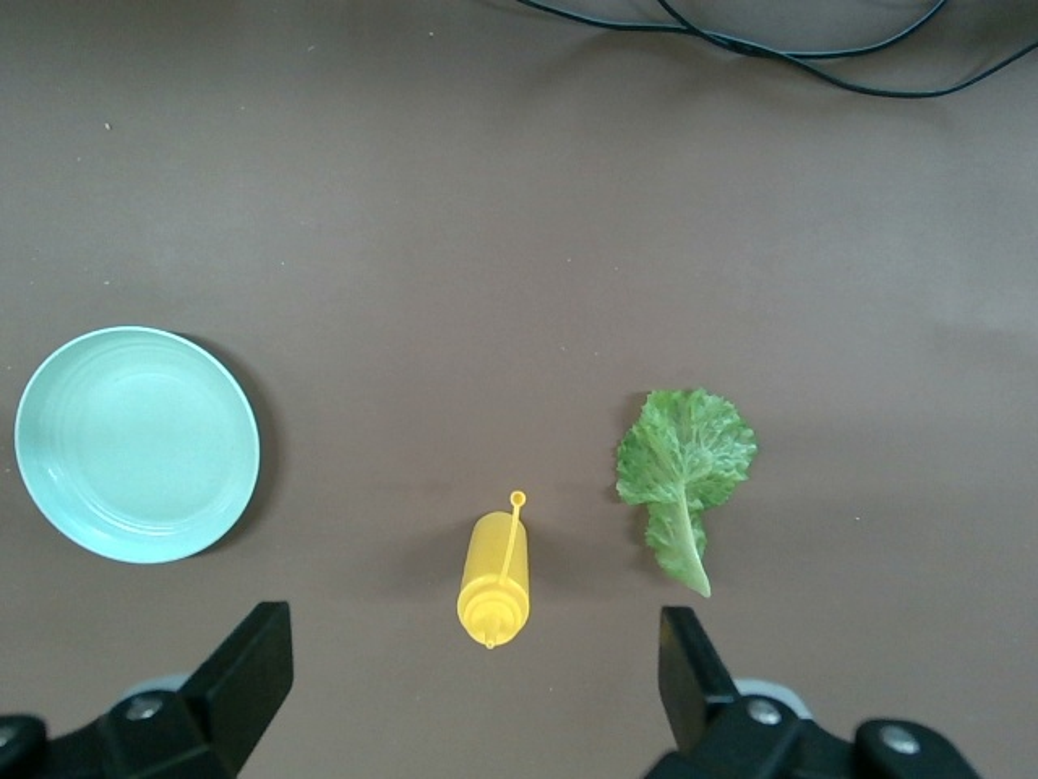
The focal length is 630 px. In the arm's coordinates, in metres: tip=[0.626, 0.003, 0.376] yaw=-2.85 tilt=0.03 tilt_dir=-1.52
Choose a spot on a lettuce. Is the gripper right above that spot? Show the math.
Lettuce: at (686, 453)
Spot straight below the gripper: (503, 422)
Error right in the picture ≈ 0.154 m
Error up in the picture ≈ -0.026 m
Picture right, in the arm's axes = (cos(yaw), sin(yaw)) = (cos(-2.85), sin(-2.85)) = (-0.958, -0.287)
Picture up, in the arm's axes = (-sin(yaw), cos(yaw)) = (0.287, -0.958)
Move = error right × picture right + error up × picture up = 0.154 × (-0.958, -0.287) + (-0.026) × (0.287, -0.958) = (-0.155, -0.019) m
Target = tip + move = (0.626, 0.003) + (-0.155, -0.019) = (0.471, -0.016) m
Length of the move = √((-0.155)² + (-0.019)²) = 0.156 m
Lined up (within 0.02 m)? 0.156 ≥ 0.02, so no
